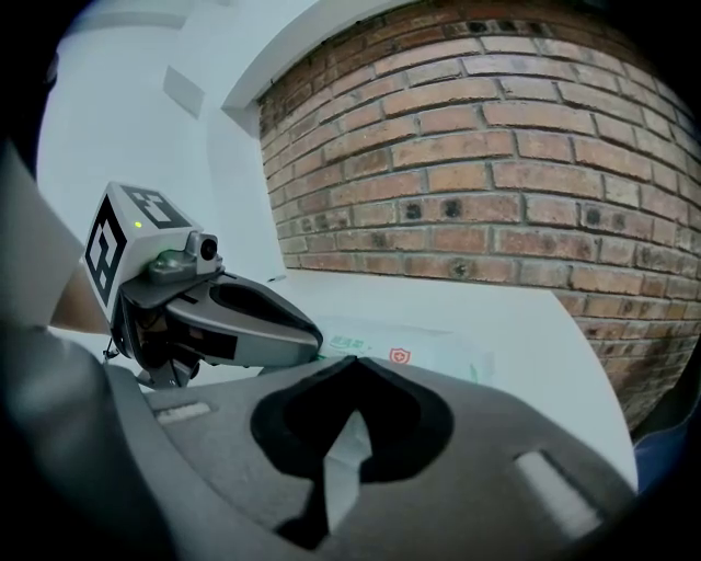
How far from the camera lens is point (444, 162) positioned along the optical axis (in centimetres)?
25.3

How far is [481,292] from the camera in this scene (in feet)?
0.903

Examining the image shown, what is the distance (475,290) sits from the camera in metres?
0.283

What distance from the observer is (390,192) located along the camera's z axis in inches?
13.03

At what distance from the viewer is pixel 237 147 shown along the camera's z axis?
42.8cm

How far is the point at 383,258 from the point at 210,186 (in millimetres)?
599

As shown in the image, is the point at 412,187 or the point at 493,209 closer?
the point at 493,209

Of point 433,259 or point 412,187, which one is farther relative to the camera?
point 433,259

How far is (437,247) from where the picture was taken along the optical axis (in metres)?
0.322

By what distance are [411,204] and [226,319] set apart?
354 mm

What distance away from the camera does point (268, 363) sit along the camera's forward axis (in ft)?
0.323

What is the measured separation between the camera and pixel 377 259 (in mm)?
411

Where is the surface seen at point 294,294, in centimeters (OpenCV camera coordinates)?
(-15.3, 3.9, 40.3)

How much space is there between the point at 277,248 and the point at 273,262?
0.195ft

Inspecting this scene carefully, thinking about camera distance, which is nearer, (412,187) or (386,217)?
(412,187)

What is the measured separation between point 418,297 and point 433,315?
0.060 meters

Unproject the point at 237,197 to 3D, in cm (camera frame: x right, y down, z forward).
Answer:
(-41.1, -28.4, 47.4)

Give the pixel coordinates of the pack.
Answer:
(422,348)
